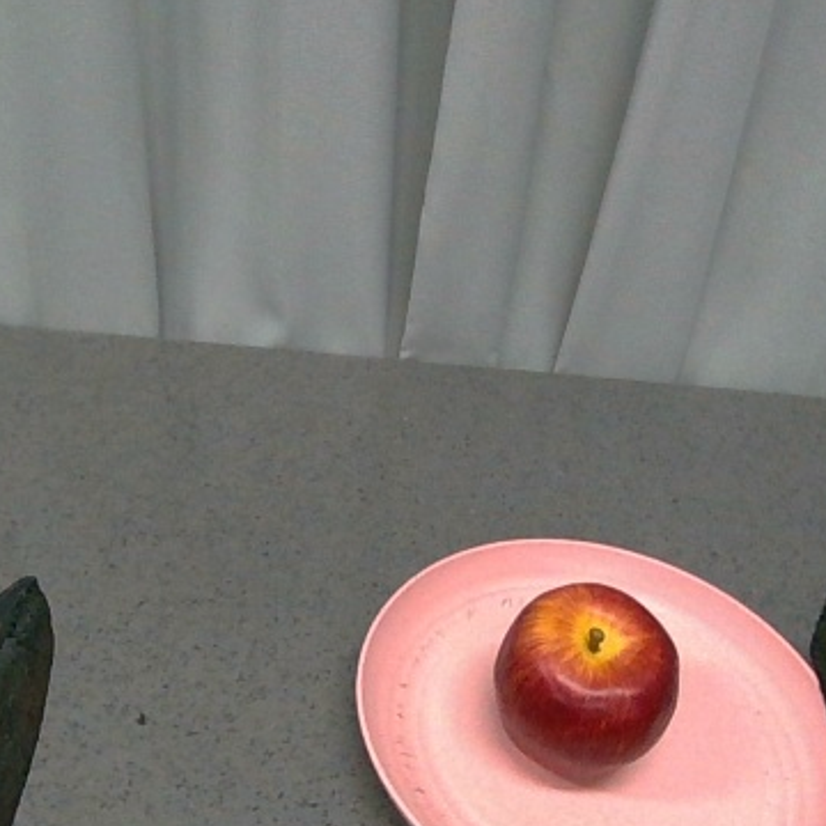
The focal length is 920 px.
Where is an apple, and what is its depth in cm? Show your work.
Location: (583, 661)
Edges: (517, 747), (651, 614)
Apparent span = √((651 − 517)² + (747 − 614)²) = 189 px
Physical span ≈ 8.2 cm
Depth = focal length × physical span ÷ apparent span = 920 × 8.2 ÷ 189 = 39.9 cm
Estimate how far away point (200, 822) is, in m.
0.388
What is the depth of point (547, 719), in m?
0.380
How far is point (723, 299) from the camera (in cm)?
70.6
